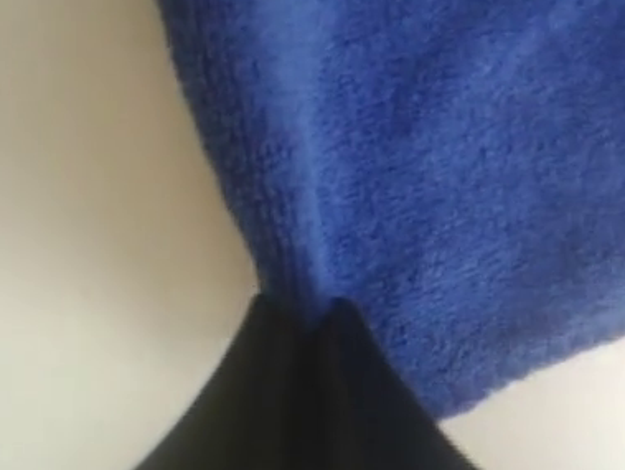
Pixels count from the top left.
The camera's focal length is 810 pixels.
Input: Tell me the distance from the viewpoint to the surface at column 185, row 446.
Output: It's 80 mm away.
Input: Is the surface at column 127, row 322 nearer to the point the photo was taken from than the surface at column 322, row 310?
Output: Nope.
Input: Please estimate how far the surface at column 33, row 368 lies from the surface at column 127, row 322.
Output: I get 17 mm.
